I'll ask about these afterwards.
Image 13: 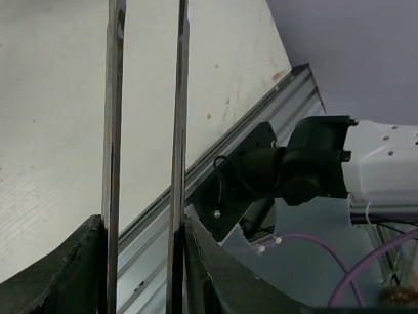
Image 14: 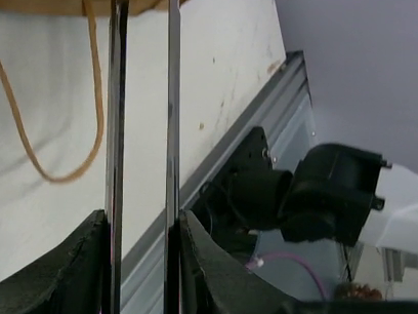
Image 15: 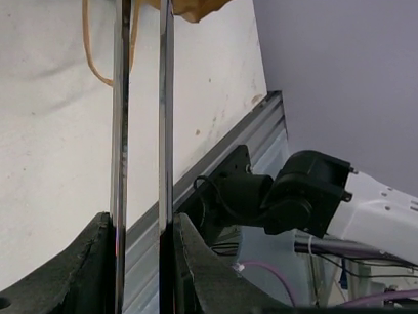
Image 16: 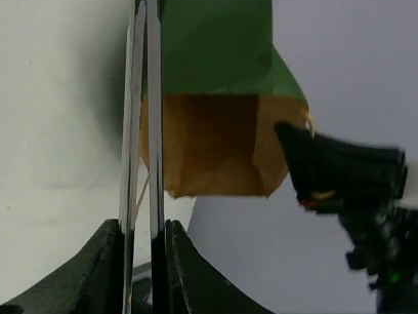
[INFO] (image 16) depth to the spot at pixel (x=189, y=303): 7.0 cm
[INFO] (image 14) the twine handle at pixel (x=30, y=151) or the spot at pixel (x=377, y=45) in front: the twine handle at pixel (x=30, y=151)
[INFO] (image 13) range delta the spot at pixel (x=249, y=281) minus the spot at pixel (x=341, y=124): -35.0 cm
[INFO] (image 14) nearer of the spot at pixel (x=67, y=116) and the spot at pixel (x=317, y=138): the spot at pixel (x=67, y=116)
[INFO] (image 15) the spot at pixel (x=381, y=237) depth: 41.4 cm
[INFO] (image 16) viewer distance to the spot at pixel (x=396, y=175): 40.2 cm
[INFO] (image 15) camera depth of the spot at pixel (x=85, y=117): 31.6 cm
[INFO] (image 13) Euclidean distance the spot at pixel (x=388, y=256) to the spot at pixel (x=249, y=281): 96.8 cm
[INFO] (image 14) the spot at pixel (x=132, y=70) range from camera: 32.3 cm
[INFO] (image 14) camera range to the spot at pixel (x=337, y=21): 60.2 cm
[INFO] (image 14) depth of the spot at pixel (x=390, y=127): 66.1 cm
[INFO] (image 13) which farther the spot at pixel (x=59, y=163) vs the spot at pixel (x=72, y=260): the spot at pixel (x=59, y=163)
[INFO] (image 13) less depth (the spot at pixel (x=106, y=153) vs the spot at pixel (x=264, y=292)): the spot at pixel (x=264, y=292)
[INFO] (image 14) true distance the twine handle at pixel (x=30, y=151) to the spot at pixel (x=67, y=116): 3.9 cm
